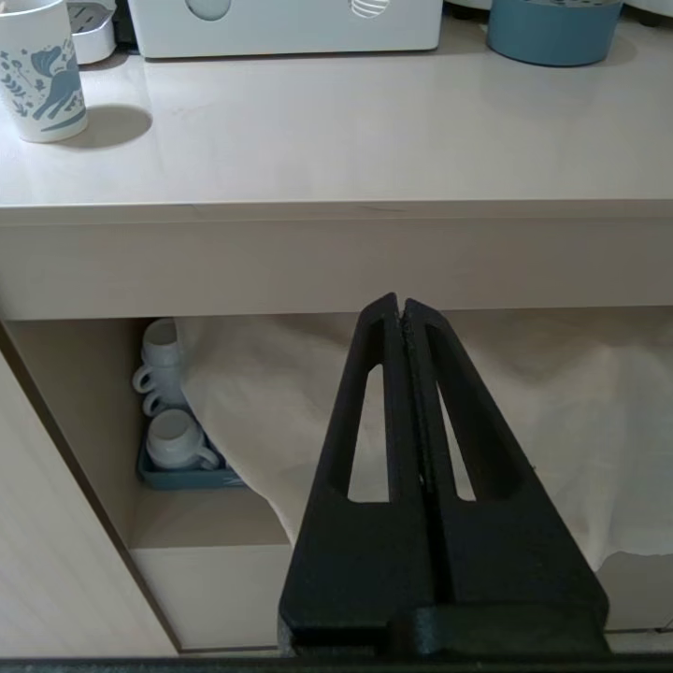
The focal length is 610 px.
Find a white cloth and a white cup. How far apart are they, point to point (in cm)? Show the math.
White cloth: pixel (620, 381), depth ≈ 69.6 cm
White cup: pixel (179, 451), depth ≈ 76.3 cm
Gap across the image ≈ 53.1 cm
Depth gap = 76.3 − 69.6 = 6.7 cm
Distance = √(gap across the image² + depth gap²) = √(53.1² + 6.7²) = 53.5 cm
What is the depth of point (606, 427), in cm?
71.3
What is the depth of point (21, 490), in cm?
60.8
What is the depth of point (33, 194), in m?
0.400
